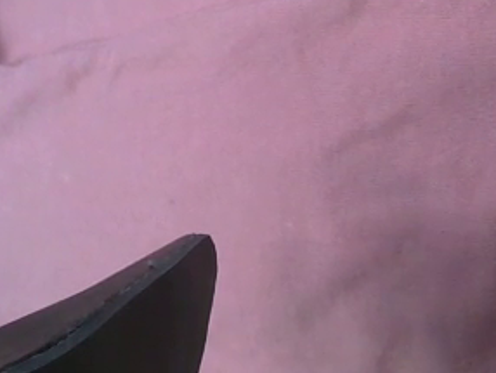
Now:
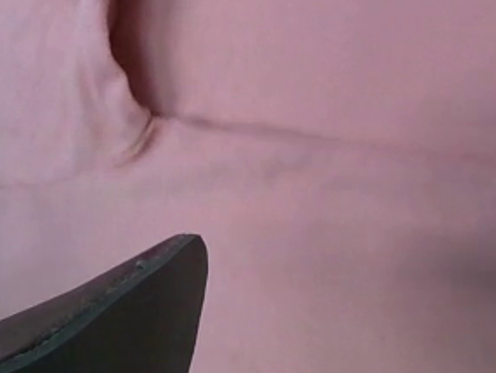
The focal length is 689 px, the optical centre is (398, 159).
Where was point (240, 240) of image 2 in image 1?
hidden
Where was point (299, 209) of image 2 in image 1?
hidden
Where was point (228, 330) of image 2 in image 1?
out of view
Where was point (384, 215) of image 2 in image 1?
hidden
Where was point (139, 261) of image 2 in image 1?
on the gripper
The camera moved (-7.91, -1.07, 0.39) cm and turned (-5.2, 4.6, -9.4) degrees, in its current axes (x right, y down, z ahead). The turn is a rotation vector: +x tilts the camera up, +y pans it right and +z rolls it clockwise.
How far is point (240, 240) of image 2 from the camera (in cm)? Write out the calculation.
Match in image 1: hidden, so can't triangulate
Depth by eye ≈ 22.8 cm
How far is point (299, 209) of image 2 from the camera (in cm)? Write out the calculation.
Match in image 1: hidden, so can't triangulate
Depth by eye ≈ 21.7 cm
